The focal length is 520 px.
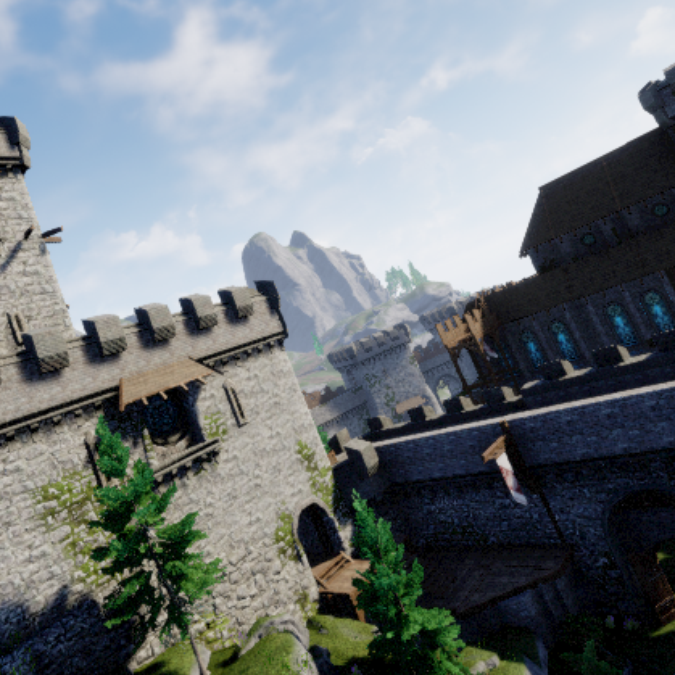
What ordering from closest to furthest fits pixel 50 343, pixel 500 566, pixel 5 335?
pixel 50 343
pixel 5 335
pixel 500 566

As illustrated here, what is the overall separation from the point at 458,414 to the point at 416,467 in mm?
4730

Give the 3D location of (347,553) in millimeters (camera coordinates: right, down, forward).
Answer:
(334, 12759, 32676)

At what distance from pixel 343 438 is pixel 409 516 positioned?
7.41 metres

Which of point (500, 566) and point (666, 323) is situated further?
point (666, 323)

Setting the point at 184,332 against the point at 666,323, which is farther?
the point at 666,323

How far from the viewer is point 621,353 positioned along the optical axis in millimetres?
29809

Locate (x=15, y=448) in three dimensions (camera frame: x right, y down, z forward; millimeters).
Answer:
(-13691, 4688, 20961)

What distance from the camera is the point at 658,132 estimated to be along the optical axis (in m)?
48.2

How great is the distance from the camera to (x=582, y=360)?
51.5 m

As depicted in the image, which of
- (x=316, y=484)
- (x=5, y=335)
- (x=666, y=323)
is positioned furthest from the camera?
(x=666, y=323)

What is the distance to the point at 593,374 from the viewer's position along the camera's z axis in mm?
30257

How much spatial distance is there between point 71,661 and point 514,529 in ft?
76.6

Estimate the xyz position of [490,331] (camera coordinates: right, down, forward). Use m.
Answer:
(14.42, -0.89, 52.04)

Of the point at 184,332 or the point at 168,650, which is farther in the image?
the point at 184,332

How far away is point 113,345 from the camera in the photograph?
81.0 feet

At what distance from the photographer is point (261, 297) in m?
33.5

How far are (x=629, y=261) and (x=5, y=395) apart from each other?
48334 millimetres

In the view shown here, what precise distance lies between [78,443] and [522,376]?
145 feet

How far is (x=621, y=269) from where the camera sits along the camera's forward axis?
47.9 metres

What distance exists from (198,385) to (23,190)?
1668cm

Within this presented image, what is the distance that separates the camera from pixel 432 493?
113ft

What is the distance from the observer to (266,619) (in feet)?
76.1
